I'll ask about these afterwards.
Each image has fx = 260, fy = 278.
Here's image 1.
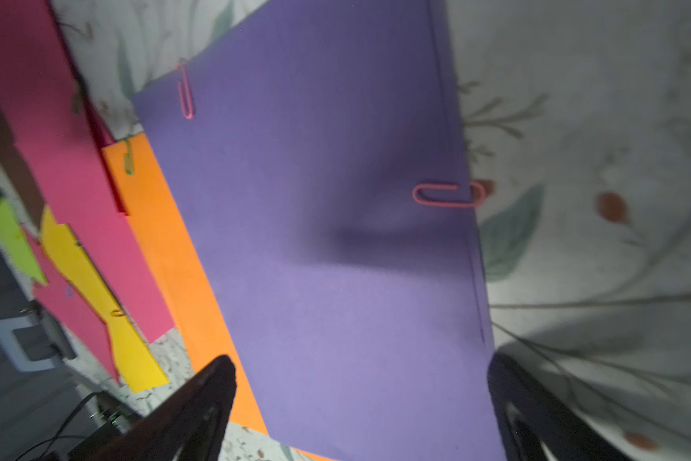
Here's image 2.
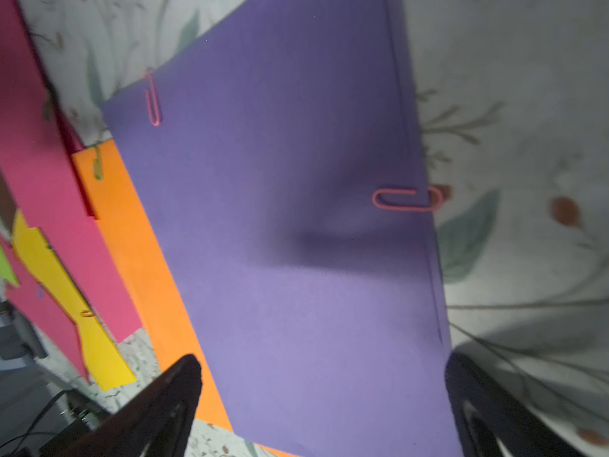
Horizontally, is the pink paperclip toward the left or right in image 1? left
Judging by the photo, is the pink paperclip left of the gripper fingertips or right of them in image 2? left
